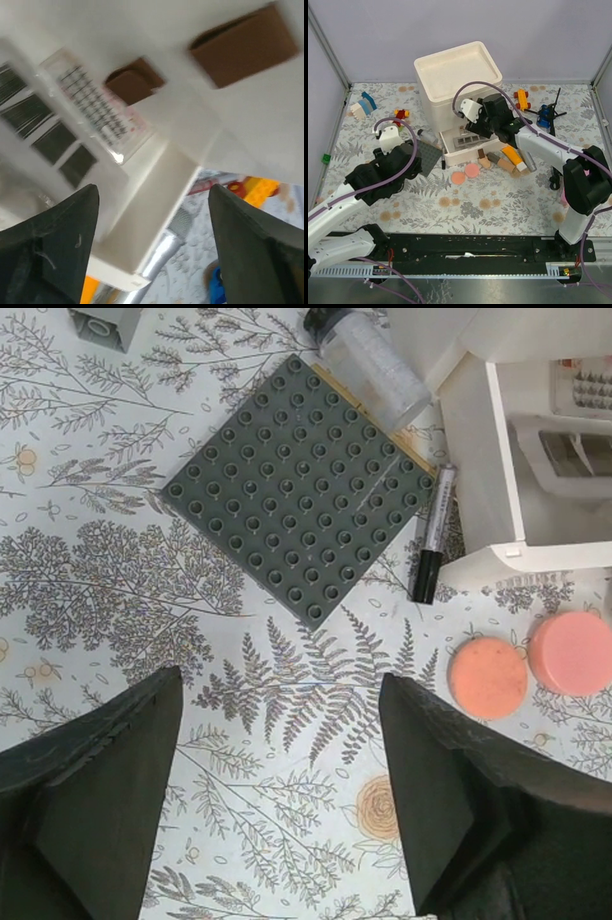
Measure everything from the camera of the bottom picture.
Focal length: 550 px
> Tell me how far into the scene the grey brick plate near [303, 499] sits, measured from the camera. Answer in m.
0.340 meters from the camera.
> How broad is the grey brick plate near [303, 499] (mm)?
Close to 127 millimeters.
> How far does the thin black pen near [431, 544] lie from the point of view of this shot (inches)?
Looks like 13.6 inches.
